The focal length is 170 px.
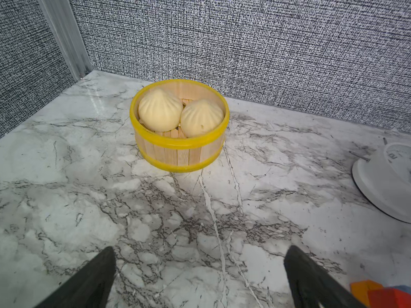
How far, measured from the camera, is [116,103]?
0.375 meters

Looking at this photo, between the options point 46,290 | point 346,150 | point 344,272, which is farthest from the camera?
point 346,150

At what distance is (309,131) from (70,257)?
45.3 cm

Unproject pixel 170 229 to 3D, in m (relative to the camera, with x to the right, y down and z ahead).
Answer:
(-0.045, 0.093, 0.221)

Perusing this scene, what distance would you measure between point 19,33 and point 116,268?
0.479 m

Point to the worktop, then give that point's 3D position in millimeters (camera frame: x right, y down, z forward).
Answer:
(25, 173), at (-269, 28, 247)

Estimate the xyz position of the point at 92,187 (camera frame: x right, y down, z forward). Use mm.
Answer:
(-166, 47, 245)

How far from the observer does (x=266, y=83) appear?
0.443 meters

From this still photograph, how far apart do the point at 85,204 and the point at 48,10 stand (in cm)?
44.2

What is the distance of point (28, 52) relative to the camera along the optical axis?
367 mm

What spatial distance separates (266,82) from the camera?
0.440m

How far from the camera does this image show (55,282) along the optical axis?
174 mm

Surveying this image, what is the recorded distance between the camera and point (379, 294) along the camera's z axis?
0.164 m

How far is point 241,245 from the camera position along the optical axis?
8.62 inches

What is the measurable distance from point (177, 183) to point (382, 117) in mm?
521

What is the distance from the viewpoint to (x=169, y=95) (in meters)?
0.287

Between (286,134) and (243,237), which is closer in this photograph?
(243,237)

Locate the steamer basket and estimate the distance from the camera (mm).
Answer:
[179,149], 241 mm

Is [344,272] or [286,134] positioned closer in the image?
[344,272]
